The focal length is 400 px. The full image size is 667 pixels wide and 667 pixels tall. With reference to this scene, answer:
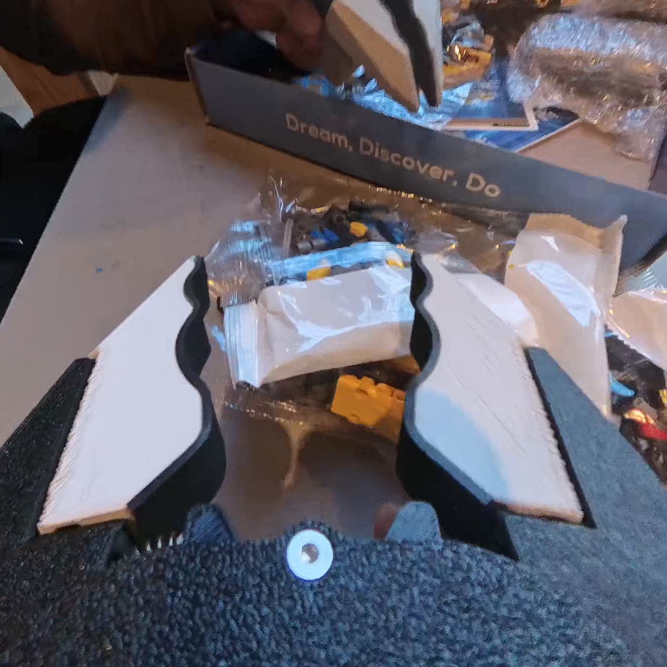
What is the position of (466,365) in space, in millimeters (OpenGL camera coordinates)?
(28, -6, -90)

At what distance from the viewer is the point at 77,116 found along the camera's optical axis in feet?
1.31

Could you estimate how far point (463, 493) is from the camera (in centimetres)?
6.8

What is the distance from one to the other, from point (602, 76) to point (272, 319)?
0.998 feet

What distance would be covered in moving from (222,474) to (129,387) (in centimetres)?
2.5

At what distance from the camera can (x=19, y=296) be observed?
0.24 m

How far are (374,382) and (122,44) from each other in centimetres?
34.7

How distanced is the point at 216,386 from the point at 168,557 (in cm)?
16.5

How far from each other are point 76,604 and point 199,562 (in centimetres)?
1.4

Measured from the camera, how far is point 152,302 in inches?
4.12

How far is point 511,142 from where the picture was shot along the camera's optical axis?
287 millimetres

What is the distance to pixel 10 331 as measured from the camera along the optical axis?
22.7 centimetres

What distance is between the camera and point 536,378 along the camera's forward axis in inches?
3.46

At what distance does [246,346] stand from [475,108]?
10.57 inches

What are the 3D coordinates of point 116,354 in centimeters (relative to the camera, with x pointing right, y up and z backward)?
(-4.9, -0.4, -8.8)

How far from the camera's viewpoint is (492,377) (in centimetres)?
8.8

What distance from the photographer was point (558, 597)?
53 mm

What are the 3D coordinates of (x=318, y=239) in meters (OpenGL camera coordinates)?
(-0.009, 0.049, -0.201)
